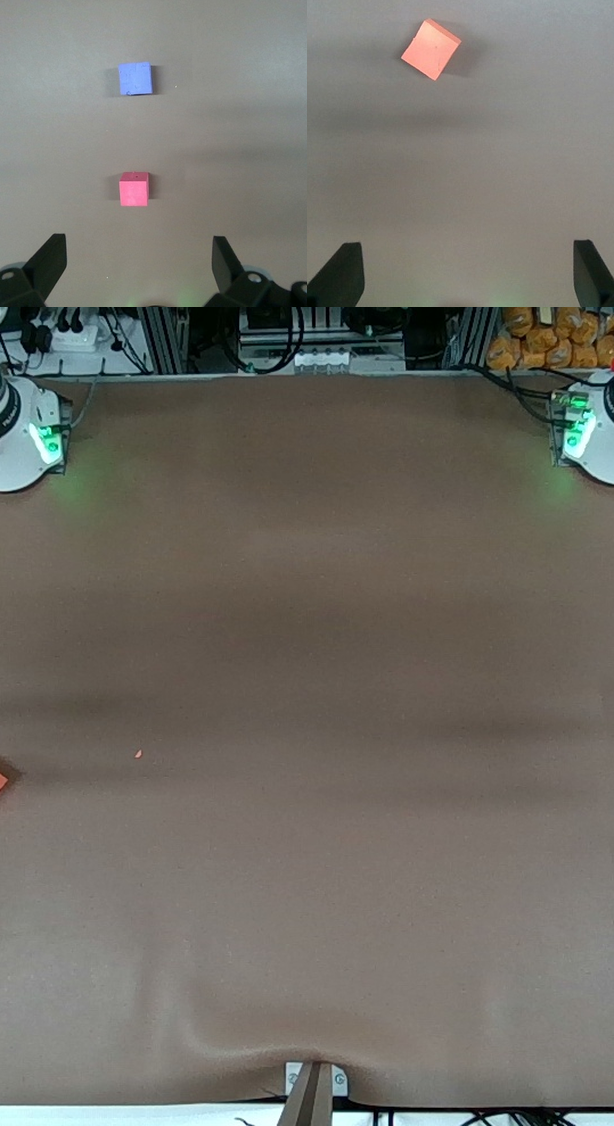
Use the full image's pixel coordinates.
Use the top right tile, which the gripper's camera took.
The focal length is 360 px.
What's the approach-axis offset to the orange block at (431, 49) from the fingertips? Something like 0.360m.
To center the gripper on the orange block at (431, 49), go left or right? Pretty sure it's left.
